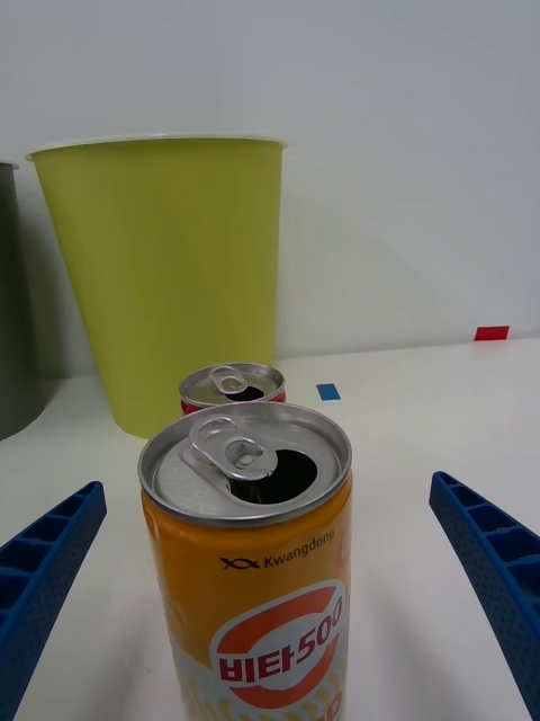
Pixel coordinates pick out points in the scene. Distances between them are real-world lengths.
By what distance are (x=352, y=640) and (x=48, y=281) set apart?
0.444 metres

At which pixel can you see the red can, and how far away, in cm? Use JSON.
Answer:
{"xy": [232, 389], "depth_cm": 21.5}

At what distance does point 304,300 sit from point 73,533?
0.430 meters

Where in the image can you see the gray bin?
(10, 317)

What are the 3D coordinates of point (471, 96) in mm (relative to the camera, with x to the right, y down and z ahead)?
(213, -278, 458)

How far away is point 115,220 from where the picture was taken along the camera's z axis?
0.296 metres

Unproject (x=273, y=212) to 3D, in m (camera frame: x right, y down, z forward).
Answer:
(0.004, -0.120, 0.356)

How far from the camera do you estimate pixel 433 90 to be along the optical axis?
45.1 centimetres

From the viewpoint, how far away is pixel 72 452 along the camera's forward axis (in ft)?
1.189

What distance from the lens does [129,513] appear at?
0.290 meters

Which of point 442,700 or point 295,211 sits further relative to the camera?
point 295,211

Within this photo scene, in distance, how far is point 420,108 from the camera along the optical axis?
457 mm

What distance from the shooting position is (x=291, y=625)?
97 mm

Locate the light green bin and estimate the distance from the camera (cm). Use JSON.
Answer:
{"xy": [170, 270], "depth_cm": 31.4}

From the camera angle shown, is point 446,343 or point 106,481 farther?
point 446,343

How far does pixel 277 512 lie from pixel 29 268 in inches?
18.74

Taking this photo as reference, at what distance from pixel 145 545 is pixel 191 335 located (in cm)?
15.2

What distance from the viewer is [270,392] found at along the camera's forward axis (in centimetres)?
21.3

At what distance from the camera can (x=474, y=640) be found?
0.197 m

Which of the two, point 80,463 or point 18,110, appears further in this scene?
point 18,110
